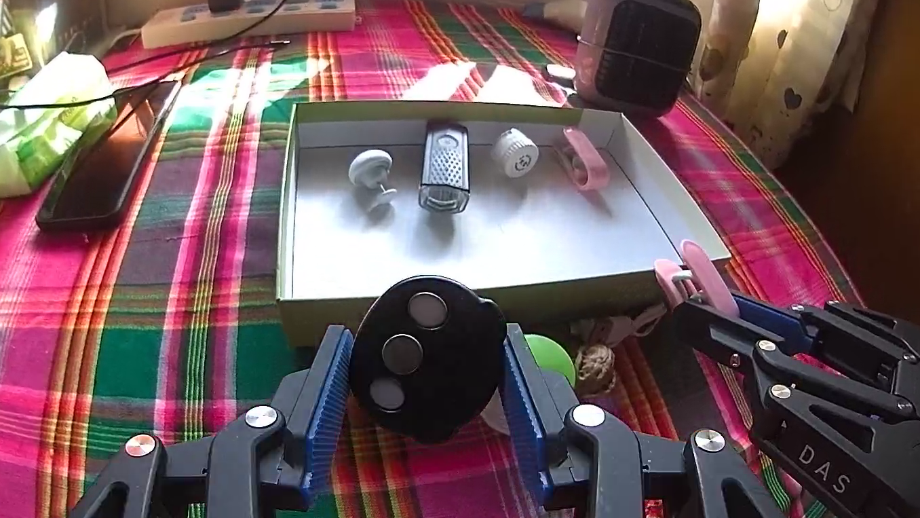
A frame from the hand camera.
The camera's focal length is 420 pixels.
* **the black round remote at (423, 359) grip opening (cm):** 4.2
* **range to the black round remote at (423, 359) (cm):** 10.9
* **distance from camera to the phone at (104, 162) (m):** 0.227
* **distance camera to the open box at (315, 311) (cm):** 15.2
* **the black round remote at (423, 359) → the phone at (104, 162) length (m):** 0.264
